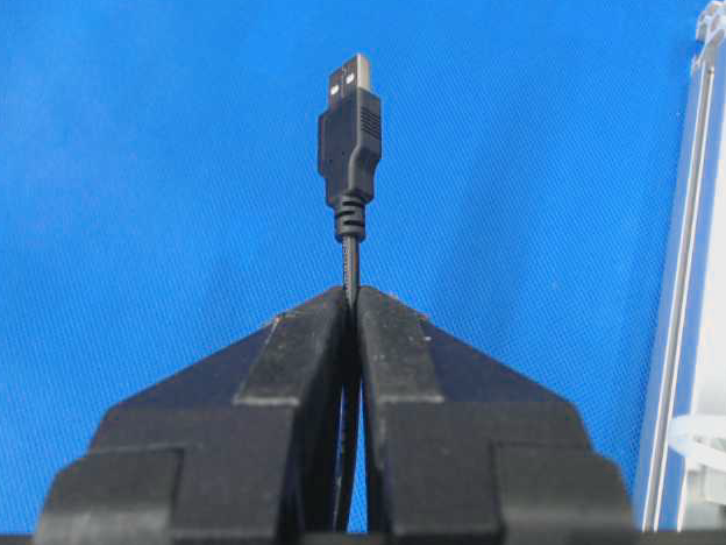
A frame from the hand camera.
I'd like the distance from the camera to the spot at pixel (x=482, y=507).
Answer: 0.066 m
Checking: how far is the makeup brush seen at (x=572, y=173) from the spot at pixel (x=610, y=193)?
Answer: makeup brush not visible
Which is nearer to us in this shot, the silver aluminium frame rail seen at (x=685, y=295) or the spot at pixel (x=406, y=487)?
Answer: the spot at pixel (x=406, y=487)
